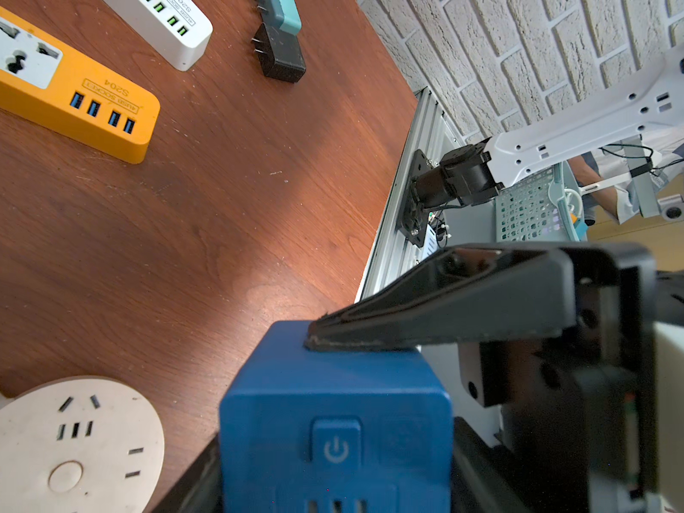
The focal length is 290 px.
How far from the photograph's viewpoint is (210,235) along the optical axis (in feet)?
0.90

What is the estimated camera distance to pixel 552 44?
56.6 centimetres

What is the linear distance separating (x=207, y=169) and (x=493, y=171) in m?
0.39

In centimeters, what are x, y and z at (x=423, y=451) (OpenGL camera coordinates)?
(2.0, -4.4, -6.9)

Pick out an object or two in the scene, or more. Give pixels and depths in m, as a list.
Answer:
- round beige socket (45, 449): 0.159 m
- blue cube plug (335, 426): 0.067 m

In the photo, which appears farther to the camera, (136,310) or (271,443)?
(136,310)

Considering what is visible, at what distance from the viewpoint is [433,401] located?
0.228 ft

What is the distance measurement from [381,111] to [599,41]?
1.401 ft

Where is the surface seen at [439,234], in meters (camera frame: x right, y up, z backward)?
(0.188, 0.039, -0.557)

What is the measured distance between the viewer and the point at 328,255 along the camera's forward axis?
37.2cm

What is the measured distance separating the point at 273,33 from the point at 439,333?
0.39m

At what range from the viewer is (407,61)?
674mm

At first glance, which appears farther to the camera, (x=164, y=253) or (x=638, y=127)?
(x=638, y=127)

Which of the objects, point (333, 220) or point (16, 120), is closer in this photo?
point (16, 120)

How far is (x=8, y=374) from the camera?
0.17 meters

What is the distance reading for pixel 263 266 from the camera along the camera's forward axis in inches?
12.03

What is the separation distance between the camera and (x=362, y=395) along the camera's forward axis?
0.07 meters

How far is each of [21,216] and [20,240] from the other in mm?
16
